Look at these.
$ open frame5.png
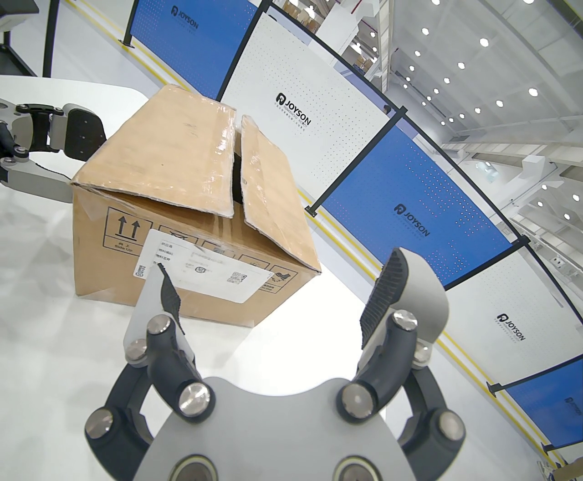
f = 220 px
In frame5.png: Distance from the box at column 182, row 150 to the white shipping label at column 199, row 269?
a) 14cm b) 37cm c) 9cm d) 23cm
a
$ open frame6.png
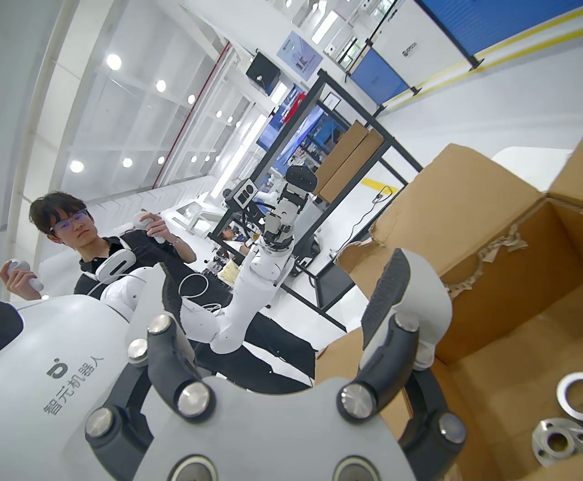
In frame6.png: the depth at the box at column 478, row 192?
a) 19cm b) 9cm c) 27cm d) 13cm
c
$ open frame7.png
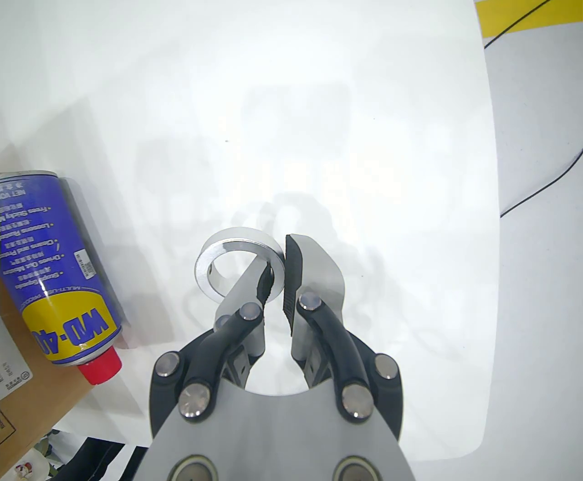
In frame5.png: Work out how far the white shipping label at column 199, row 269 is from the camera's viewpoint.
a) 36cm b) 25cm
b
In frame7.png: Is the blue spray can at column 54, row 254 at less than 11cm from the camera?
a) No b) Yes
a
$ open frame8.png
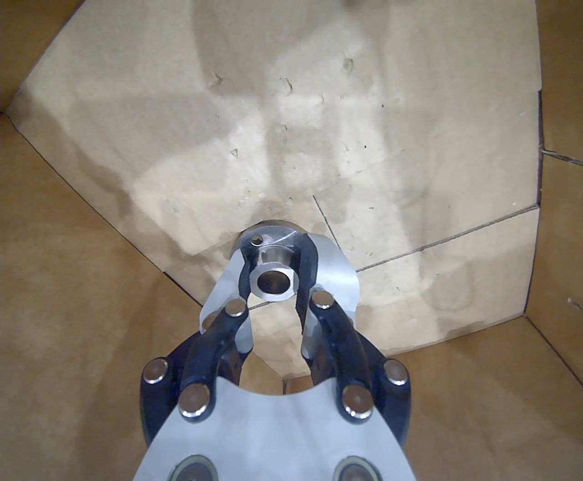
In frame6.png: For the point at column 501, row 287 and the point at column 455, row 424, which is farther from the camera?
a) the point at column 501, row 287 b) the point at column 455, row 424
a
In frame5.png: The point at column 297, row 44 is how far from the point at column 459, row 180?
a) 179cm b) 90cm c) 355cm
a
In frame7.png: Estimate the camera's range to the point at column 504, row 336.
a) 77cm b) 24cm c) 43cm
a
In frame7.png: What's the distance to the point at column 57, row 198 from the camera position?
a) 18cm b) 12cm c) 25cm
a
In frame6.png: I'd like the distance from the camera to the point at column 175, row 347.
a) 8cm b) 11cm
a
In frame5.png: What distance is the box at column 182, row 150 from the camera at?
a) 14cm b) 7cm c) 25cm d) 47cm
c
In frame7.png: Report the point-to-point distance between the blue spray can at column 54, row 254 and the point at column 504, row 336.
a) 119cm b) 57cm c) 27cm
a
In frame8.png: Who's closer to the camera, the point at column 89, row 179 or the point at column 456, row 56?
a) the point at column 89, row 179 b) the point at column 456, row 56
b
